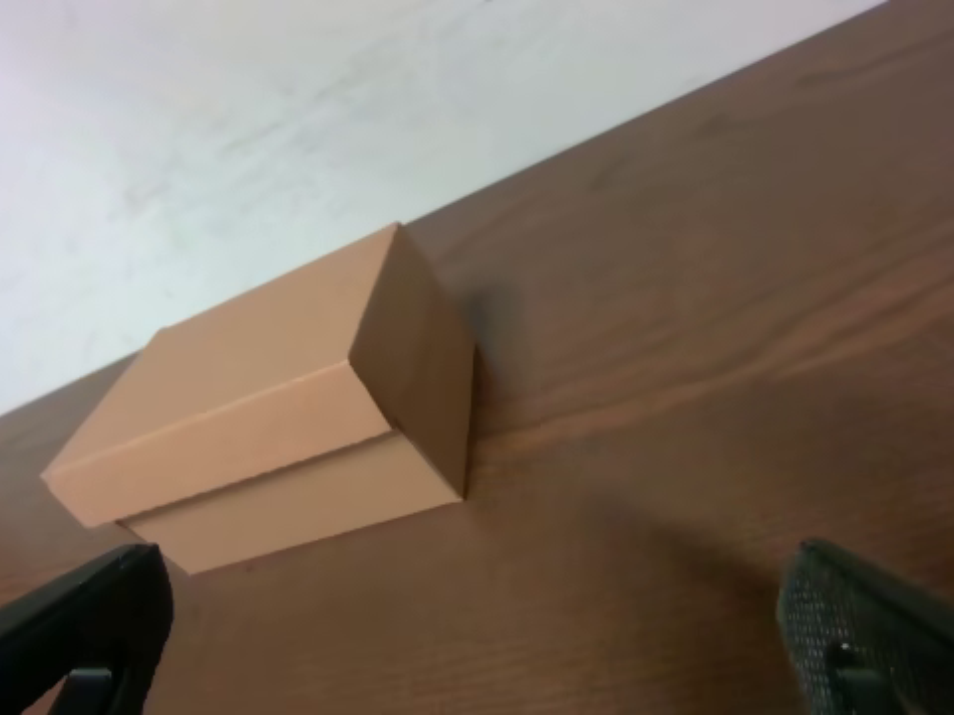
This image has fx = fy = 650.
fingertips to the tan box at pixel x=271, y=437 under 0.5 m? Answer in JSON.
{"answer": true}
